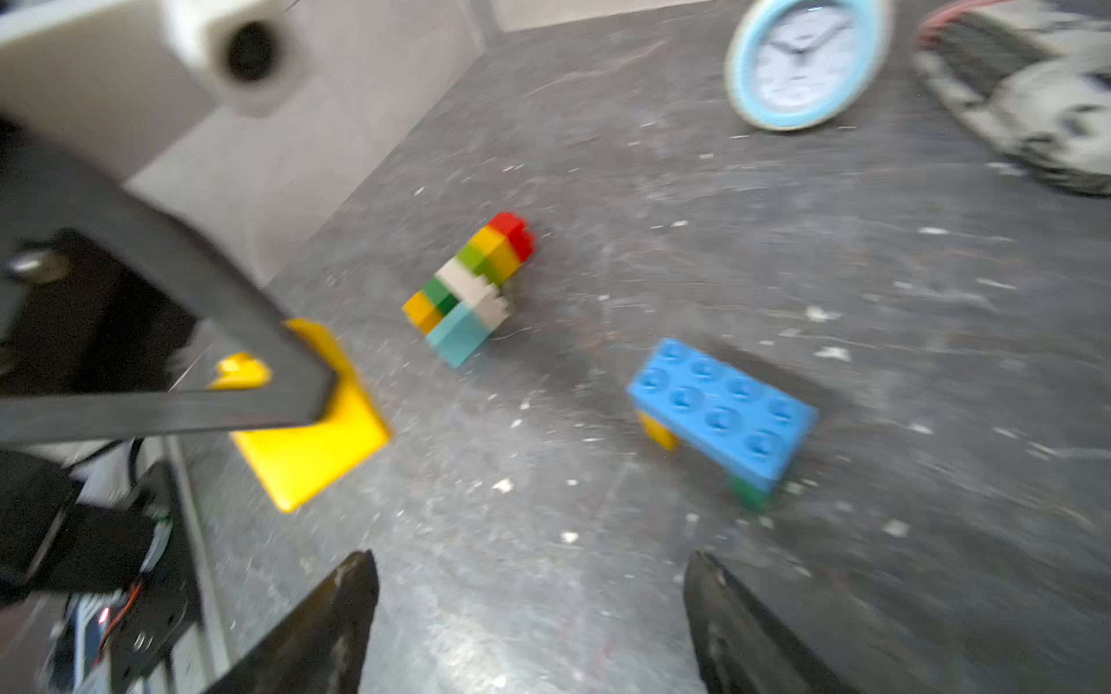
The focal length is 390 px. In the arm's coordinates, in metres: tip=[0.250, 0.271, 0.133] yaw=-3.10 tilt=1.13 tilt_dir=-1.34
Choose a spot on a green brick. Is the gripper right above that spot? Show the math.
Green brick: at (472, 258)
Where the gripper would land: (631, 609)
Error right in the picture ≈ -0.092 m
Error up in the picture ≈ 0.225 m
Picture right, in the arm's axes = (cos(yaw), sin(yaw)) = (cos(-3.10), sin(-3.10)) = (-0.999, -0.042)
Picture up, in the arm's axes = (-sin(yaw), cos(yaw)) = (0.042, -0.999)
Move = error right × picture right + error up × picture up = -0.092 × (-0.999, -0.042) + 0.225 × (0.042, -0.999) = (0.101, -0.221) m
Target = tip + move = (0.250, 0.271) + (0.101, -0.221) = (0.351, 0.050) m
Length of the move = √(0.101² + (-0.221)²) = 0.243 m
Lined up (within 0.02 m)? 0.243 ≥ 0.02, so no
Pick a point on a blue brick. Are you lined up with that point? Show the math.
Blue brick: at (727, 413)
Where the gripper would land: (631, 609)
Error right in the picture ≈ 0.057 m
Error up in the picture ≈ 0.057 m
Picture right, in the arm's axes = (cos(yaw), sin(yaw)) = (cos(-3.10), sin(-3.10)) = (-0.999, -0.042)
Picture up, in the arm's axes = (-sin(yaw), cos(yaw)) = (0.042, -0.999)
Move = error right × picture right + error up × picture up = 0.057 × (-0.999, -0.042) + 0.057 × (0.042, -0.999) = (-0.055, -0.059) m
Target = tip + move = (0.250, 0.271) + (-0.055, -0.059) = (0.195, 0.212) m
Length of the move = √((-0.055)² + (-0.059)²) = 0.081 m
Lined up (within 0.02 m)? 0.081 ≥ 0.02, so no
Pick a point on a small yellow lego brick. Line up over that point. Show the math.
Small yellow lego brick: at (422, 314)
Where the gripper would land: (631, 609)
Error right in the picture ≈ -0.132 m
Error up in the picture ≈ 0.185 m
Picture right, in the arm's axes = (cos(yaw), sin(yaw)) = (cos(-3.10), sin(-3.10)) = (-0.999, -0.042)
Picture up, in the arm's axes = (-sin(yaw), cos(yaw)) = (0.042, -0.999)
Move = error right × picture right + error up × picture up = -0.132 × (-0.999, -0.042) + 0.185 × (0.042, -0.999) = (0.140, -0.179) m
Target = tip + move = (0.250, 0.271) + (0.140, -0.179) = (0.390, 0.092) m
Length of the move = √(0.140² + (-0.179)²) = 0.227 m
Lined up before the move (within 0.02 m)? 0.227 ≥ 0.02, so no
